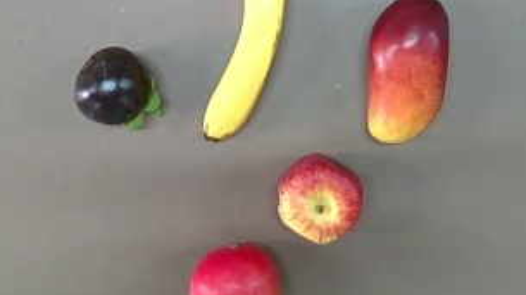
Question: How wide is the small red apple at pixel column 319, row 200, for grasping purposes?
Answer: About 6.7 centimetres.

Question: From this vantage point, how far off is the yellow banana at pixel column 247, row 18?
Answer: About 53.4 centimetres.

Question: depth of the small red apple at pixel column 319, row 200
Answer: About 52.3 centimetres.

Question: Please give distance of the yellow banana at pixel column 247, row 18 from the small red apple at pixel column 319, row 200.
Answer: About 15.5 centimetres.

